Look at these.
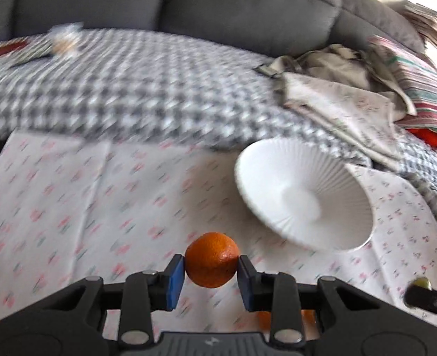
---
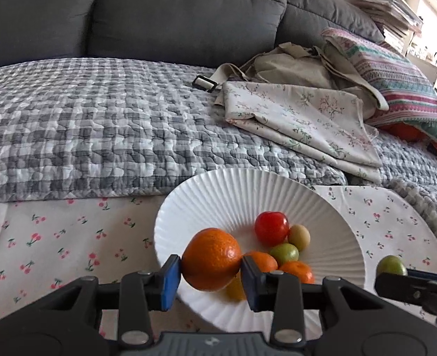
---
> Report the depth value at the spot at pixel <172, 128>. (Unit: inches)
13.6
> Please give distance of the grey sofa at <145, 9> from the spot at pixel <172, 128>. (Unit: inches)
20.6
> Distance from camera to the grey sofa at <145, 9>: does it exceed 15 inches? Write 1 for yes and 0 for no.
1
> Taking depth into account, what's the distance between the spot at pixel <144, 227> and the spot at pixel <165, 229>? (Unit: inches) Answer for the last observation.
1.9
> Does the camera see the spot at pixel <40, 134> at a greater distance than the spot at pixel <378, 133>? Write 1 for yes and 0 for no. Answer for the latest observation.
0
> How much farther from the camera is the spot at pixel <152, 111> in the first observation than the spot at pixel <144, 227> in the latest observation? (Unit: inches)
5.0
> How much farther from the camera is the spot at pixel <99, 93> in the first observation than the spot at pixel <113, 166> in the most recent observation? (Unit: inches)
3.5
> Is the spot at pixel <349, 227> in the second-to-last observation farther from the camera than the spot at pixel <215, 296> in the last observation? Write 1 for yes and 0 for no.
1
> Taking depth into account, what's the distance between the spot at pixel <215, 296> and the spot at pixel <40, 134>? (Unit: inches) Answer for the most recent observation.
10.9
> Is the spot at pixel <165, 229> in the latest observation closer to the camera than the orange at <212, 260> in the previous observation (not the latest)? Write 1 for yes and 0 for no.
0
